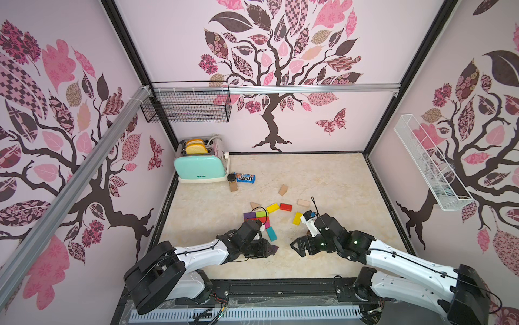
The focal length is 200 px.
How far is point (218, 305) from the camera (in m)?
0.721
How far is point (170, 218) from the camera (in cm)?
96.6
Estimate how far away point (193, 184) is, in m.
1.096
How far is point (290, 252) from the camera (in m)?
0.852
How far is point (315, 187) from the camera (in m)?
1.073
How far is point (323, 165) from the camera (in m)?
1.172
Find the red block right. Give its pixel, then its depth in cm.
(283, 207), 98.5 cm
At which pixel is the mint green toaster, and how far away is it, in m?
(199, 159), 0.976 m
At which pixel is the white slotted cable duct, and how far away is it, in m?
(352, 310), 0.716 m
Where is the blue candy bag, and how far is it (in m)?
(242, 177), 1.100 m
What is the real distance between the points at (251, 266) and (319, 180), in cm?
57.2
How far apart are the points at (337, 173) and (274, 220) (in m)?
0.474
